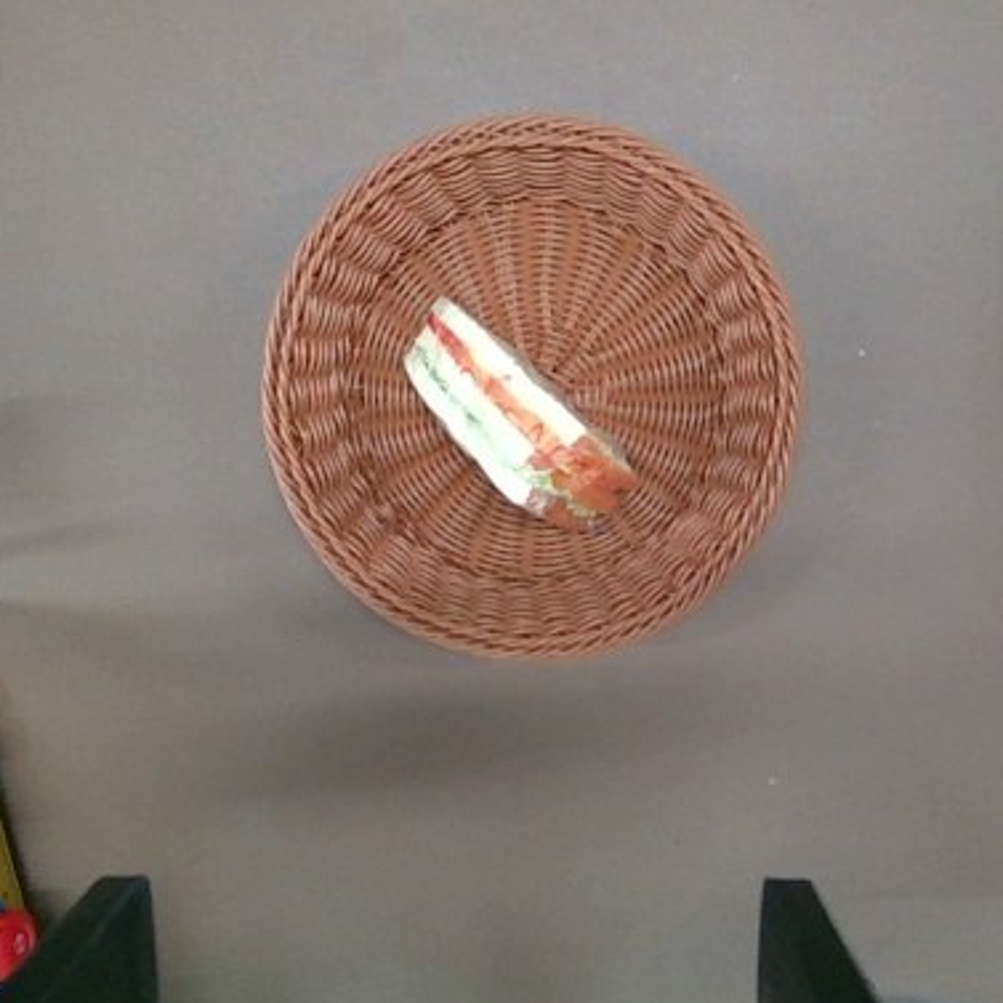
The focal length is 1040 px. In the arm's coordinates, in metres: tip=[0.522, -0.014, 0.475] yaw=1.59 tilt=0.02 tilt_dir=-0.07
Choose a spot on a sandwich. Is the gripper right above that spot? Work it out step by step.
Sandwich: pixel (517, 416)
Going straight down, the gripper lands at: (518, 511)
Error right in the picture ~ 0.002 m
Error up in the picture ~ 0.061 m
Picture right, in the arm's axes = (cos(yaw), sin(yaw)) = (cos(1.59), sin(1.59)) = (-0.019, 1.000)
Picture up, in the arm's axes = (-sin(yaw), cos(yaw)) = (-1.000, -0.019)
Move = error right * picture right + error up * picture up = 0.002 * (-0.019, 1.000) + 0.061 * (-1.000, -0.019) = (-0.061, 0.001) m
Target = tip + move = (0.522, -0.014) + (-0.061, 0.001) = (0.461, -0.013) m
Distance to move = sqrt((-0.061)**2 + 0.001**2) = 0.061 m
Lined up (within 0.02 m)? 0.061 >= 0.02, so no
